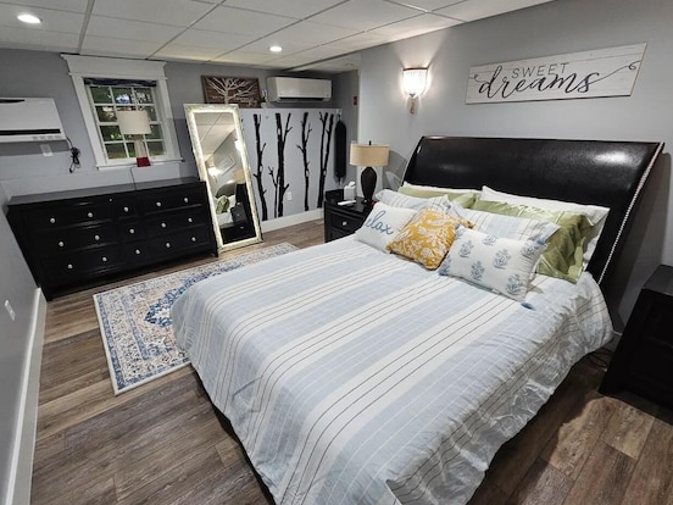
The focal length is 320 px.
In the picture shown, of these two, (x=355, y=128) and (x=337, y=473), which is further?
(x=355, y=128)

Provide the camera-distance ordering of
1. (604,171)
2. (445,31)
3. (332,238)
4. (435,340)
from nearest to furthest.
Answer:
(435,340), (604,171), (445,31), (332,238)

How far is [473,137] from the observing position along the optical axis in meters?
2.55

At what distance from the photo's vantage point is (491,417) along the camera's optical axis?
116 centimetres

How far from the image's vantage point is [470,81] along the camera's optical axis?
2527 millimetres

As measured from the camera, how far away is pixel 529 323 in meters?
1.45

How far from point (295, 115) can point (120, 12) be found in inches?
106

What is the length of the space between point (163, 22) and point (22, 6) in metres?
0.76

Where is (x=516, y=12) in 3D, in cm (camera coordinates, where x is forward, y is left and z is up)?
(223, -117, 156)

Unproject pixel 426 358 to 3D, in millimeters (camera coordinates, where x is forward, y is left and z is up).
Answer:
(1215, -336, -404)

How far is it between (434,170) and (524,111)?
701 millimetres

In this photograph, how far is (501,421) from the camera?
1.21 meters

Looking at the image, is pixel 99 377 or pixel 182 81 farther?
pixel 182 81

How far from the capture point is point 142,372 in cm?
200

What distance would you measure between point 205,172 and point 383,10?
2.61m

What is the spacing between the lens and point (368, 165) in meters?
2.99

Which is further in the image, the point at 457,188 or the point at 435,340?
the point at 457,188

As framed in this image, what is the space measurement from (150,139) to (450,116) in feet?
11.1

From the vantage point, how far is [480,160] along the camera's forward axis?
96.2 inches

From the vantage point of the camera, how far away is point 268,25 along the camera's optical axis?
2.38 metres

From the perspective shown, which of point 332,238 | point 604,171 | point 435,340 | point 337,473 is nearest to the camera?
point 337,473

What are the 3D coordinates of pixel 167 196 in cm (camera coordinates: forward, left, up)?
(337, 182, 58)

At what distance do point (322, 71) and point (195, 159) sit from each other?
7.90 feet
